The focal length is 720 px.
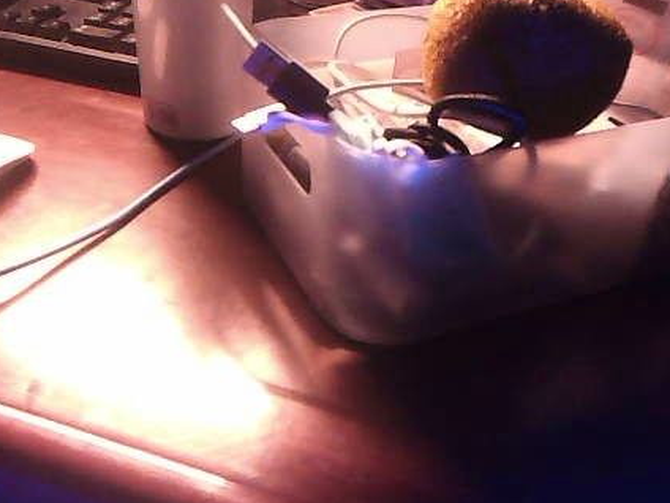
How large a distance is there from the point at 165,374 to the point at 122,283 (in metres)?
0.060

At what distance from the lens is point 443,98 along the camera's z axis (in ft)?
0.812

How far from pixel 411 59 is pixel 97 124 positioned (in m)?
0.191

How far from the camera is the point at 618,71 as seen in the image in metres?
0.250

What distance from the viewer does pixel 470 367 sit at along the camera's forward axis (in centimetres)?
28.6

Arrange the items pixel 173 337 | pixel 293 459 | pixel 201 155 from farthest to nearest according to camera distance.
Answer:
pixel 201 155 → pixel 173 337 → pixel 293 459

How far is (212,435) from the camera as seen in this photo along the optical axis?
250 millimetres

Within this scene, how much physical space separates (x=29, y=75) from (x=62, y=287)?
23.0 centimetres

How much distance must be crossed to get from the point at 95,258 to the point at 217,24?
14.8 cm

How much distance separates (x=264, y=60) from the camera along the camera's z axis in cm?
25.1

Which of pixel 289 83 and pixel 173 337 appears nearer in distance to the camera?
pixel 289 83

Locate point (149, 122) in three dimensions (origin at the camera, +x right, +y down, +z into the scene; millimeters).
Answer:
(-111, -77, 426)

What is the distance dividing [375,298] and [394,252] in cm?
2.3

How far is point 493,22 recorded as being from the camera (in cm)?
23.8

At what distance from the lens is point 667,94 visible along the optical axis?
0.318 metres

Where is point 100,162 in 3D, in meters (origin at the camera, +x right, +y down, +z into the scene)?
(-0.130, -0.049, 0.394)

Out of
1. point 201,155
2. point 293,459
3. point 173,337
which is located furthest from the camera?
point 201,155

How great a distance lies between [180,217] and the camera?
0.357 metres

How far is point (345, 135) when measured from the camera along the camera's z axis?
0.825 ft

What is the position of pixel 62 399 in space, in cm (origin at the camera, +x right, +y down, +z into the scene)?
(-9.9, 5.4, 25.8)

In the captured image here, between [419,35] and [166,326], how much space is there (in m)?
0.206

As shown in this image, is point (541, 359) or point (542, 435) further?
point (541, 359)

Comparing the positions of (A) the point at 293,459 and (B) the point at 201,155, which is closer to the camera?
(A) the point at 293,459
